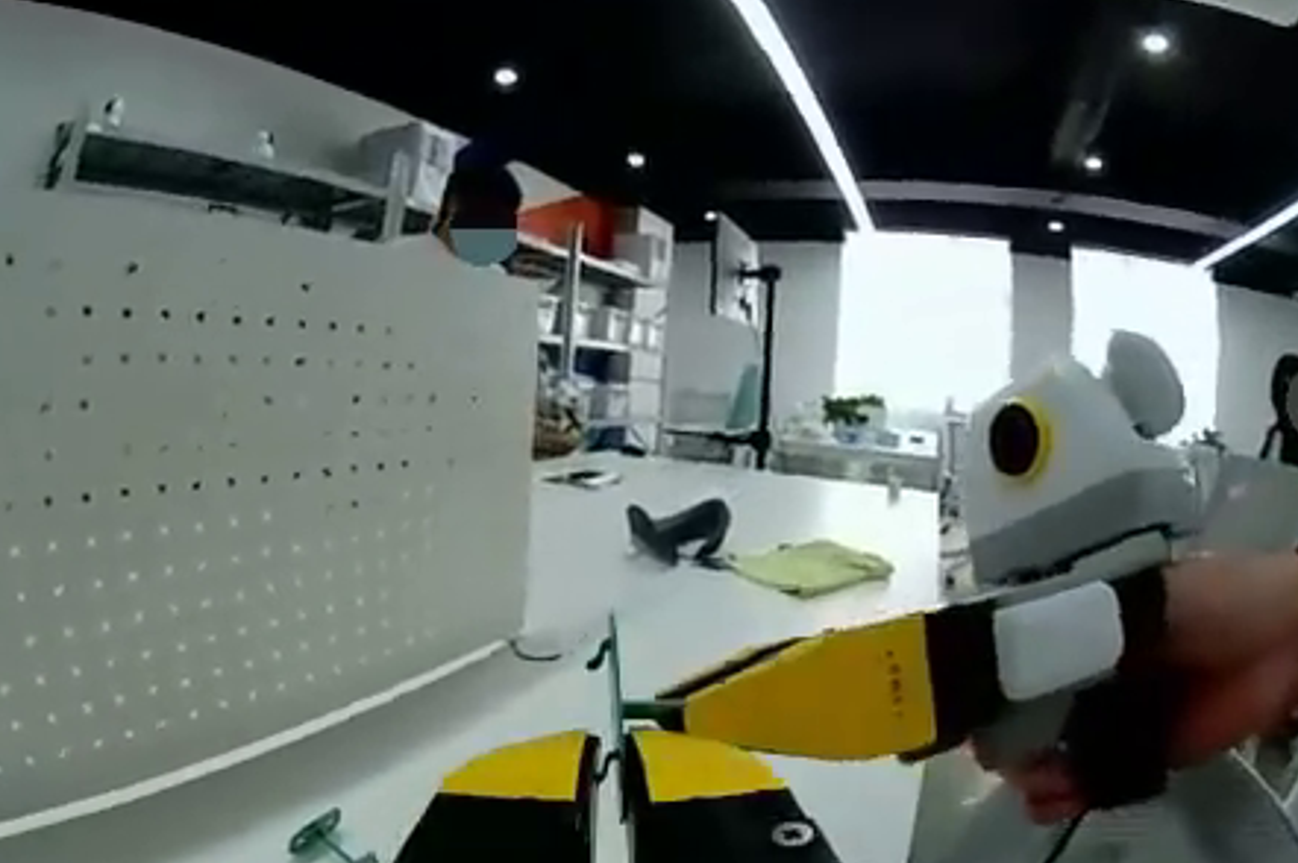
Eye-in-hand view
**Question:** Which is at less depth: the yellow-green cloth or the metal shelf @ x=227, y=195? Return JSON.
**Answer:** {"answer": "yellow-green cloth"}

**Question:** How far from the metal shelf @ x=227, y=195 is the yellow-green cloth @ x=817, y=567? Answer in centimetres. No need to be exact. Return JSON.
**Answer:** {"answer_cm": 285}

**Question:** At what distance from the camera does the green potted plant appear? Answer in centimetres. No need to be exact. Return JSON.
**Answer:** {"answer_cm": 394}

